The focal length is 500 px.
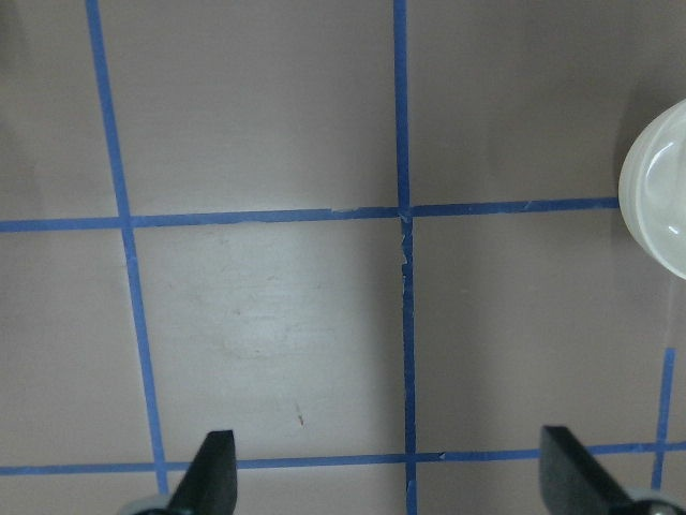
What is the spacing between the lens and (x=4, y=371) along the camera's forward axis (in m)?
0.466

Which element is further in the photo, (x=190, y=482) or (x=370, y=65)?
(x=370, y=65)

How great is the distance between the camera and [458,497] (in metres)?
0.502

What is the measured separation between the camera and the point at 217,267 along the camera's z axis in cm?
44.2

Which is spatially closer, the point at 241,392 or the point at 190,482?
the point at 190,482

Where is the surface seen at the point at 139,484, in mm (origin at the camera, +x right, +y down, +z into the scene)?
(-211, 227, 498)

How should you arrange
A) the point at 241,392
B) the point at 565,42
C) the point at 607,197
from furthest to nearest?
the point at 241,392, the point at 607,197, the point at 565,42

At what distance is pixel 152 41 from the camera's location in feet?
1.292

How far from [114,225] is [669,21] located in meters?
0.483

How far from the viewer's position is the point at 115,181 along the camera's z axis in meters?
0.422

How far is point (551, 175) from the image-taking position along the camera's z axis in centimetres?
42.4

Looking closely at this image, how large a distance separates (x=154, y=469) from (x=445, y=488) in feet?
0.945

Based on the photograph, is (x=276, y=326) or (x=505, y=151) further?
(x=276, y=326)

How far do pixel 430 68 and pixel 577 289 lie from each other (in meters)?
0.233

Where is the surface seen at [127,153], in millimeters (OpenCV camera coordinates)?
(-187, -85, 417)

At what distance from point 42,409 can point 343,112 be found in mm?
396

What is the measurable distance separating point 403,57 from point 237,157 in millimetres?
157

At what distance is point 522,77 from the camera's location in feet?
1.324

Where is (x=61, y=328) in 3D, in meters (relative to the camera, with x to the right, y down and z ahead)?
(-0.265, 0.066, 0.456)

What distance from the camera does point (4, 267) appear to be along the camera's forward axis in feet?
1.446

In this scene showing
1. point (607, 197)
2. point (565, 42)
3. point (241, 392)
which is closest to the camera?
point (565, 42)

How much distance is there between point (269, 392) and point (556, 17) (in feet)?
1.324

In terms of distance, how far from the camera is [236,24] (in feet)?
1.282
